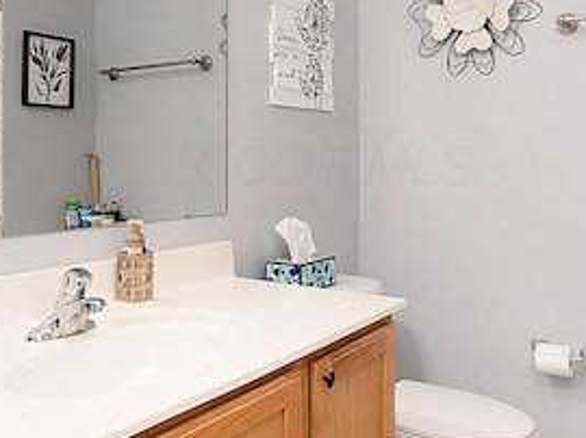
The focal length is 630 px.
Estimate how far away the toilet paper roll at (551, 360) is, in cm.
207.8
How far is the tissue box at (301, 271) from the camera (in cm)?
196.7
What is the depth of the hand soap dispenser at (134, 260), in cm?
152.0
